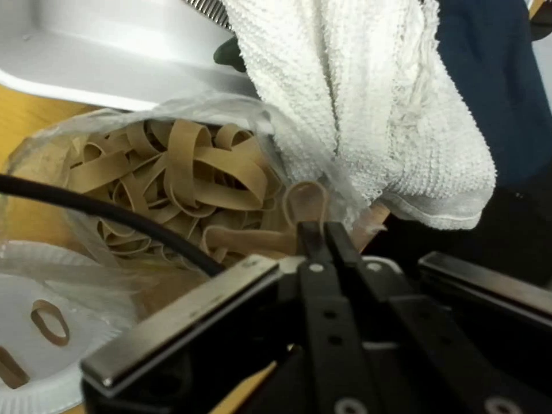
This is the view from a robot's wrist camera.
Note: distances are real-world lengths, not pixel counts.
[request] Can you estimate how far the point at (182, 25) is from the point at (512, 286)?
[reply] approx 12.3 inches
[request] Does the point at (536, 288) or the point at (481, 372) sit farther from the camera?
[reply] The point at (536, 288) is deeper.
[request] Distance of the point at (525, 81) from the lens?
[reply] 12.7 inches or so.
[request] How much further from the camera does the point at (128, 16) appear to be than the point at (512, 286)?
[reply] Around 7.9 inches deeper.
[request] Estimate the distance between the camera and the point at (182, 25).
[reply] About 13.5 inches.
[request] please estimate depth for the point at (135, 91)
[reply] 9.0 inches or so.
